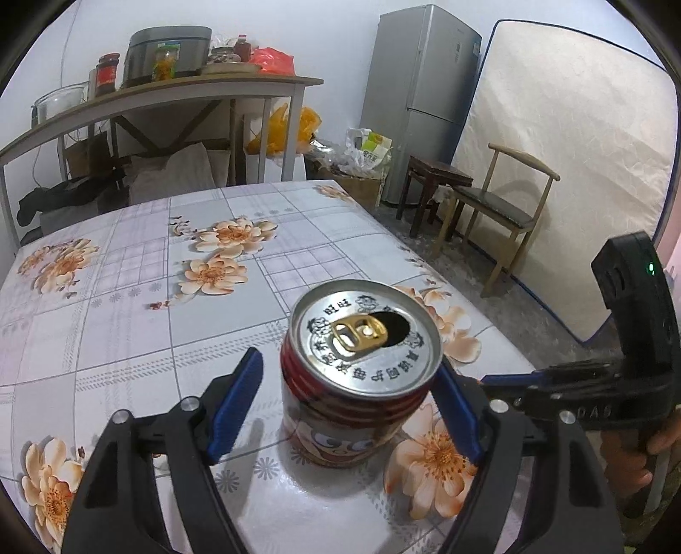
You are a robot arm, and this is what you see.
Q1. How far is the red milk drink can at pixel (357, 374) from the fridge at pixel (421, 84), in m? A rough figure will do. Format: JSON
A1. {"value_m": 1.80}

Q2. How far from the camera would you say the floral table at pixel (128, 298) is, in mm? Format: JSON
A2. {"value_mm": 186}

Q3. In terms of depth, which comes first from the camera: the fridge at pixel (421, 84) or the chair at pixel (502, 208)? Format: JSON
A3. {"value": "chair"}

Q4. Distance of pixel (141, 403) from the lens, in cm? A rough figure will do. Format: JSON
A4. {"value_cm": 12}

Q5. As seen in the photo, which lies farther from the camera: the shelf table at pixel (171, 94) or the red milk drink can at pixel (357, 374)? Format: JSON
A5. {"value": "shelf table"}

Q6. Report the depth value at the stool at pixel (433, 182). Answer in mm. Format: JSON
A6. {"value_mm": 1206}

